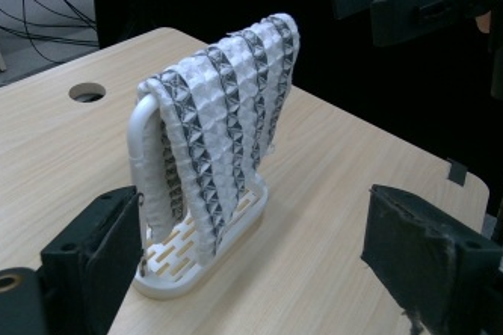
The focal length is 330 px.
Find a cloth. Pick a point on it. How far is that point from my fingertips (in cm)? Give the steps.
Where the fingertips would meet: at (256, 202), depth ~ 11.4 cm
Cloth: at (219, 92), depth ~ 17.2 cm
Ahead = object depth - fingertip depth = 17.2 - 11.4 = 5.8 cm
Right of the fingertips ~ -1.4 cm
Down from the fingertips ~ -5.4 cm
Total distance = sqrt(ahead**2 + right**2 + down**2) = sqrt(5.8**2 + (-1.4)**2 + (-5.4)**2) = 8.0 cm
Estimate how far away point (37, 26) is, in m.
1.809
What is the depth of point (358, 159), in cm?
44.2
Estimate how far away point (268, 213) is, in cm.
35.8
